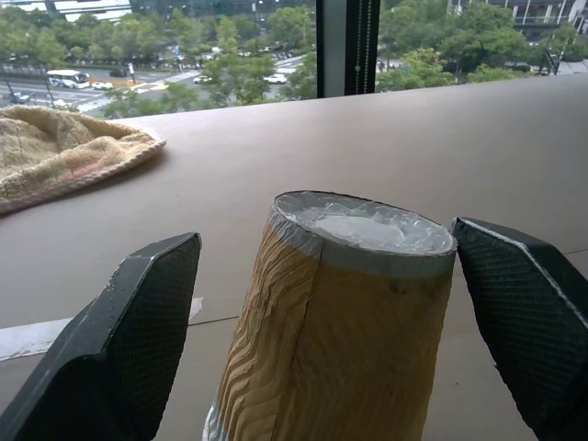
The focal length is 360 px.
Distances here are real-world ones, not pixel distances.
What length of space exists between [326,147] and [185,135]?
0.173 m

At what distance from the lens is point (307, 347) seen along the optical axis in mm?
81

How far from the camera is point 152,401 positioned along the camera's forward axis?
2.75 inches

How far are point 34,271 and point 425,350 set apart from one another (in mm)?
228

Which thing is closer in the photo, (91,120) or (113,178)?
(113,178)

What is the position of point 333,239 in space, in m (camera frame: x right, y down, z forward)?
(0.008, 0.004, 0.076)

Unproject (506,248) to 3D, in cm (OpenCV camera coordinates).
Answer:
(4.4, 0.6, 7.6)

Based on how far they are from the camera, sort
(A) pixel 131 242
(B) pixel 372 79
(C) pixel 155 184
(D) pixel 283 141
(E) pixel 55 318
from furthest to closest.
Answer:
(B) pixel 372 79
(D) pixel 283 141
(C) pixel 155 184
(A) pixel 131 242
(E) pixel 55 318

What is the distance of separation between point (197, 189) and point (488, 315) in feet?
0.843

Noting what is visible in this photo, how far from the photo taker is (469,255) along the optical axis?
93 millimetres

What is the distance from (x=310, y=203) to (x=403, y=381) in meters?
0.053

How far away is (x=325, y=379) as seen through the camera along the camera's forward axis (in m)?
0.081

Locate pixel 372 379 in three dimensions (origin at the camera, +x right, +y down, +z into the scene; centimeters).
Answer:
(1.7, 3.6, 8.1)

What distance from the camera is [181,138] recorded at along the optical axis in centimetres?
41.9

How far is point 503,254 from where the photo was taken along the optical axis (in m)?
0.078

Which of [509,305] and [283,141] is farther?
[283,141]

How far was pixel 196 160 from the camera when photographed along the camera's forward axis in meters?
0.360

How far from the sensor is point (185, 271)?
91mm

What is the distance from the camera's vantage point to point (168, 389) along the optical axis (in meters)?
0.079

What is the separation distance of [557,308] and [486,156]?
30.5 centimetres

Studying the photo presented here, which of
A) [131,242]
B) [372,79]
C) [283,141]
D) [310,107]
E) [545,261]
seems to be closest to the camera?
[545,261]

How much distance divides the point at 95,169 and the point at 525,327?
13.63 inches

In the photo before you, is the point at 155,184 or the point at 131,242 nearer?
the point at 131,242
